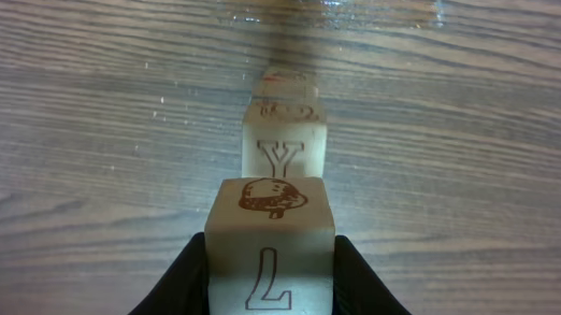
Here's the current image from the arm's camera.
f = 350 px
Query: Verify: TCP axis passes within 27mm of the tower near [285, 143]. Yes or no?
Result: yes
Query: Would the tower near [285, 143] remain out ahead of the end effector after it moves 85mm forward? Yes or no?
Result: no
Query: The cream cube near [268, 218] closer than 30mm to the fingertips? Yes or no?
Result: yes
